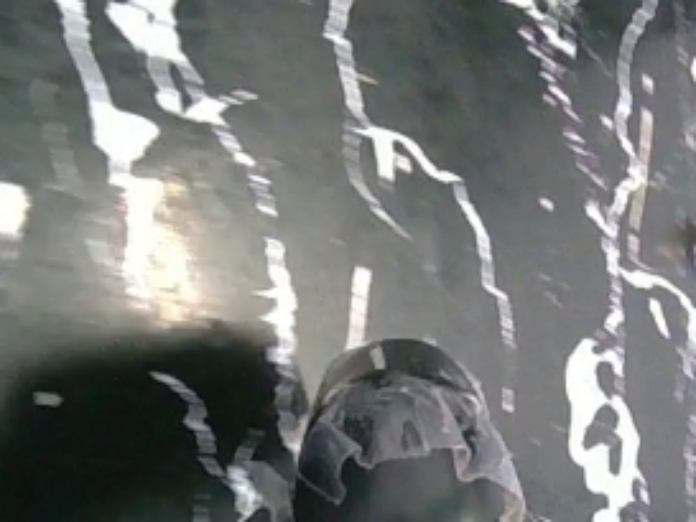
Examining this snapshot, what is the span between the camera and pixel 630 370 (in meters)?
0.237

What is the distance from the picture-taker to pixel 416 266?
187 millimetres

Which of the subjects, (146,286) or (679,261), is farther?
(679,261)

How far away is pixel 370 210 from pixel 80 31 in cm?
5.9

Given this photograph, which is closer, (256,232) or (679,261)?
(256,232)

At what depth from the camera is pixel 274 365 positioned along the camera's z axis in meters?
0.164

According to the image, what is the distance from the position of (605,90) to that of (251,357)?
0.115 meters

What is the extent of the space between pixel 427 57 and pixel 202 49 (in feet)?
0.163

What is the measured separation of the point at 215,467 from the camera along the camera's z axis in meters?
0.155

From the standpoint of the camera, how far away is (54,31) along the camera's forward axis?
14.0 cm

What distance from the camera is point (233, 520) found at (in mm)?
157

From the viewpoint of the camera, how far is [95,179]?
14.3 centimetres

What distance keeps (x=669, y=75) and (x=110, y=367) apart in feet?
0.546

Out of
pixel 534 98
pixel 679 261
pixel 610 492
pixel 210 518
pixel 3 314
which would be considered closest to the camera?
pixel 3 314

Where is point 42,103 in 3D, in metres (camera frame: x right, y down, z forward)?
(-0.041, -0.021, 0.138)

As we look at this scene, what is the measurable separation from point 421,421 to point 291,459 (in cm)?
5.9

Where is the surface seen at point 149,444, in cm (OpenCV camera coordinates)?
(-2.9, 2.7, 14.7)

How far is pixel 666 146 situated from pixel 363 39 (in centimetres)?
10.4

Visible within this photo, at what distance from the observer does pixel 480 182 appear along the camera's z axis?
19.9 cm

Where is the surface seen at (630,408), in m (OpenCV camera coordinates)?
(0.069, 0.036, 0.237)

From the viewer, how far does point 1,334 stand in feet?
0.437

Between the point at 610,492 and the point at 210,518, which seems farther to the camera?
the point at 610,492

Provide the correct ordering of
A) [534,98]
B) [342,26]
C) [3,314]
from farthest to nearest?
[534,98], [342,26], [3,314]
